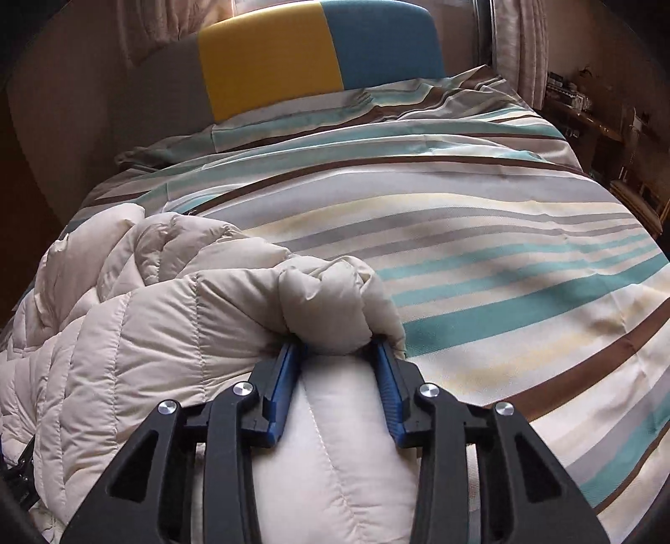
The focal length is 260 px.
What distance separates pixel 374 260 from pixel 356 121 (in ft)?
1.822

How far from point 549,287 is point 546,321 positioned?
0.077 ft

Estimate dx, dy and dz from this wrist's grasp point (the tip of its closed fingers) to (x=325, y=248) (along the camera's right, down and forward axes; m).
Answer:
(-0.007, -0.055, 0.022)

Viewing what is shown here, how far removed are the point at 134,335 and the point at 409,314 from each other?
140 mm

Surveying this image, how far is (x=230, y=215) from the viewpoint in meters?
0.188

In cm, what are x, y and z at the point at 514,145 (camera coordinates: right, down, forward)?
(33.9, -25.4, 35.4)

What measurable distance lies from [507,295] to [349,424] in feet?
0.337

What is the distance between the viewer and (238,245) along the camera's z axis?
132 mm

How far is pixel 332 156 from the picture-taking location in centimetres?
32.8

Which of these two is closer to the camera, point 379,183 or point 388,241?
point 388,241

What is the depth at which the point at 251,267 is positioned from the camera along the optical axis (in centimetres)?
12.6

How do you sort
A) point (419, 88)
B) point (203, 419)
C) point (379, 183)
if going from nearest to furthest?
point (203, 419) < point (379, 183) < point (419, 88)

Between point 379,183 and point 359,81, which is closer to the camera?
point 379,183

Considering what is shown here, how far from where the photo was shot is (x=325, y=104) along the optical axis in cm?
58.0

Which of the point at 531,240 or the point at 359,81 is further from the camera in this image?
the point at 359,81

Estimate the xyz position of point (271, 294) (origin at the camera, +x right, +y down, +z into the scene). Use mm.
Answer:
(-27, 7, 108)

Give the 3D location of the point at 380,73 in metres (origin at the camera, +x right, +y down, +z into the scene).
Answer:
(0.133, -0.604, 0.570)

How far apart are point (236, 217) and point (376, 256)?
0.112 m

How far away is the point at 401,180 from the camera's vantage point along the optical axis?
17.6 centimetres

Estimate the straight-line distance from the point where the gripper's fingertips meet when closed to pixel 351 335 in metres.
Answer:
0.028

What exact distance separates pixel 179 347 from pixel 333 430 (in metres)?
0.077

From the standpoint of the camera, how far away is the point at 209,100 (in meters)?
0.526

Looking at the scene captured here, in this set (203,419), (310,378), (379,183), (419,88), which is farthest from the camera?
(419,88)

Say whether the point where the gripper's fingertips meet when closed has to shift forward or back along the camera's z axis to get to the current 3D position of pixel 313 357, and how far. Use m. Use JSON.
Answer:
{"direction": "back", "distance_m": 0.019}

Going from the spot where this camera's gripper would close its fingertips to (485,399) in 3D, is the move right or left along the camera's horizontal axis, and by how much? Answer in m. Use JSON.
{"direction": "right", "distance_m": 0.063}

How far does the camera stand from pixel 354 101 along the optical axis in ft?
1.894

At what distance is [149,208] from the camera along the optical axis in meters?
0.327
